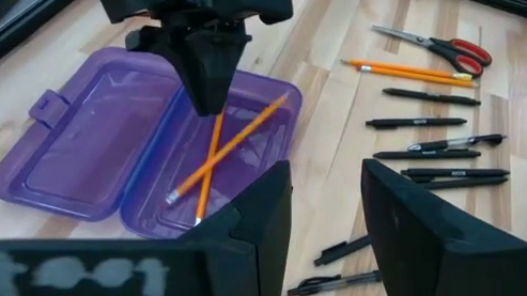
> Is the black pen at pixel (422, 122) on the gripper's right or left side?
right
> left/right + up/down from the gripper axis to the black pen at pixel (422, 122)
right by 156 mm, down by 112 mm
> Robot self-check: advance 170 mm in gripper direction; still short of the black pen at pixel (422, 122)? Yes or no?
yes
